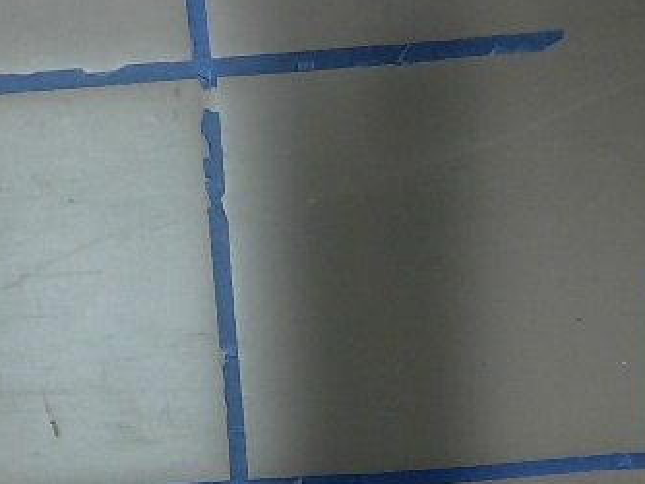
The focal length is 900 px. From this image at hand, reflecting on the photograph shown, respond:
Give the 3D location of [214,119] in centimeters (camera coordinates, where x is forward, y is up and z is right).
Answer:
(47.4, 6.6, -5.8)

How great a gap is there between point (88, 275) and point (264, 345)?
4.17 inches

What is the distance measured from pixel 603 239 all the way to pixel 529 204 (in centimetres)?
4.5

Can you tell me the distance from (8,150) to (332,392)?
8.84 inches

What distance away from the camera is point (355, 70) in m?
0.474

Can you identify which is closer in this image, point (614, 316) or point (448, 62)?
point (448, 62)

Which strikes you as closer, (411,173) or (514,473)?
(411,173)

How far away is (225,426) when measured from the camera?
0.516 m

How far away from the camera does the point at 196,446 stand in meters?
0.518

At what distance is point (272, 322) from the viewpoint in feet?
1.651

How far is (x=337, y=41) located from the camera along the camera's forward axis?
0.470 meters

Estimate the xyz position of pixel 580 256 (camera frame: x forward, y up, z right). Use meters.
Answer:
(0.508, -0.008, 0.140)

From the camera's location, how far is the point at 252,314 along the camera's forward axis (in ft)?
1.645

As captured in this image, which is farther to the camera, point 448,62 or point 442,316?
point 442,316

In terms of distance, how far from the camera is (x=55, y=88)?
0.463 meters

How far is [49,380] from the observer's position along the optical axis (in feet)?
1.644

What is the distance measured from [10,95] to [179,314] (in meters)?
0.150

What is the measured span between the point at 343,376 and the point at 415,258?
0.079 metres

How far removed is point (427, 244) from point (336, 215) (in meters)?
0.053

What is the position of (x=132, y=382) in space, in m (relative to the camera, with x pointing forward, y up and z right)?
(0.505, -0.080, -0.108)

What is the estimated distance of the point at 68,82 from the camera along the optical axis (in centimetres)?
46.3
